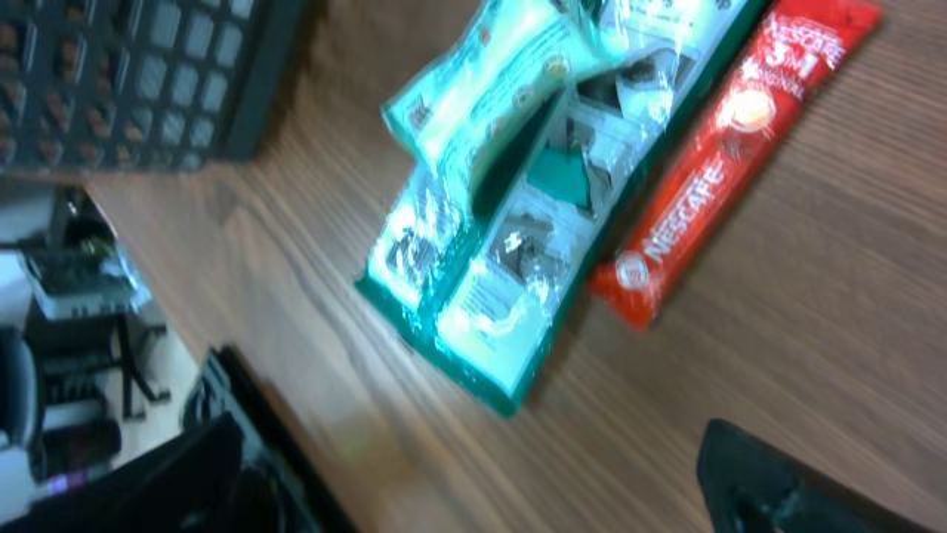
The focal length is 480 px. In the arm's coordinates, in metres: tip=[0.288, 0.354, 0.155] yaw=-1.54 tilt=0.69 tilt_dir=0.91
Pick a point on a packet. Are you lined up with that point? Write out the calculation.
Packet: at (814, 30)
Spot straight below the gripper: (651, 335)
Gap right in the picture ≈ 0.063 m
Gap up in the picture ≈ 0.127 m
Picture right, in the arm's axes = (cos(yaw), sin(yaw)) = (cos(-1.54), sin(-1.54)) = (0.031, -1.000)
Picture up, in the arm's axes = (-sin(yaw), cos(yaw)) = (1.000, 0.031)
Move = gap right · picture right + gap up · picture up = 0.063 · (0.031, -1.000) + 0.127 · (1.000, 0.031) = (0.129, -0.059) m
Goal = tip + move = (0.288, 0.354) + (0.129, -0.059) = (0.417, 0.295) m
Distance to move = √(0.129² + (-0.059)²) = 0.142 m
Lined up (within 0.02 m)? 0.142 ≥ 0.02, so no
